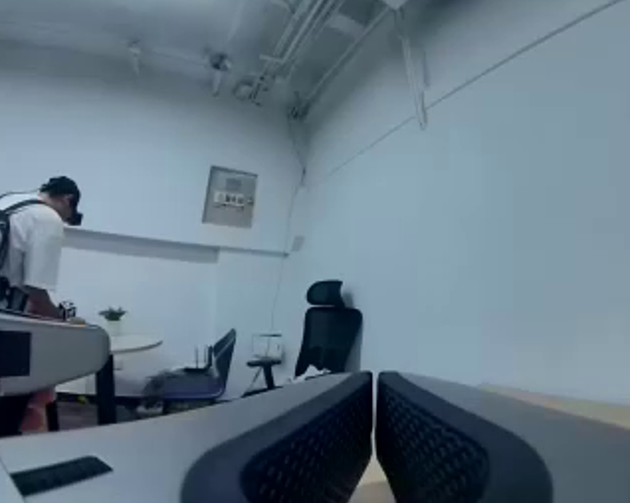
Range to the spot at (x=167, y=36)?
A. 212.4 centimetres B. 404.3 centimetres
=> A. 212.4 centimetres
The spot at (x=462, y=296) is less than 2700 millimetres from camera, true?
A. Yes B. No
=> A. Yes
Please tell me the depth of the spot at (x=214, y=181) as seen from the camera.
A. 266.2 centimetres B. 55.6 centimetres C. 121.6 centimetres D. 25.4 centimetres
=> A. 266.2 centimetres
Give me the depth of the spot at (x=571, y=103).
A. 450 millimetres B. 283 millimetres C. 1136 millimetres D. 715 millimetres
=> D. 715 millimetres
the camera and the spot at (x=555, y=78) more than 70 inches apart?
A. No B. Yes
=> A. No
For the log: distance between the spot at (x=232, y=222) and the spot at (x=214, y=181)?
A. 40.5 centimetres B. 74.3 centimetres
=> A. 40.5 centimetres
